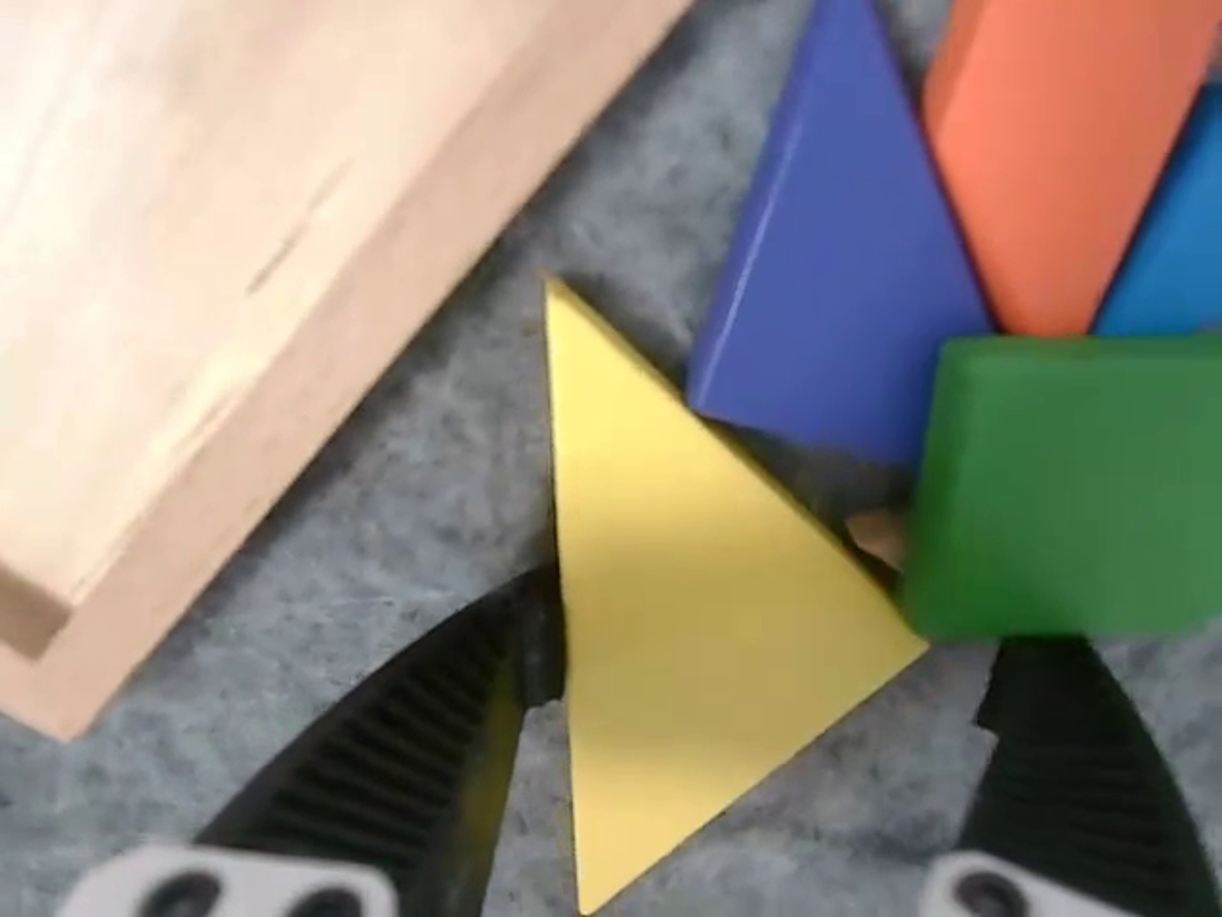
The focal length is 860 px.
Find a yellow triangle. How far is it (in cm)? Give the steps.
Pixel: (728, 629)
Opposite edges: (565, 599), (870, 582)
Size in the image = sqrt((870 - 565)**2 + (599 - 582)**2) = 305 px
True size ~ 3.9 cm
Distance = focal length * true size / size in the image = 860 * 3.9 / 305 = 11.0 cm
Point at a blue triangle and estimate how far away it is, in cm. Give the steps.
Pixel: (846, 285)
Opposite edges: (749, 194), (973, 271)
Size in the image = sqrt((973 - 749)**2 + (271 - 194)**2) = 237 px
True size ~ 2.6 cm
Distance = focal length * true size / size in the image = 860 * 2.6 / 237 = 9.4 cm
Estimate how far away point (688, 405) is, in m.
0.101
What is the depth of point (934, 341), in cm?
9.7
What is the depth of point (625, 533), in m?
0.106
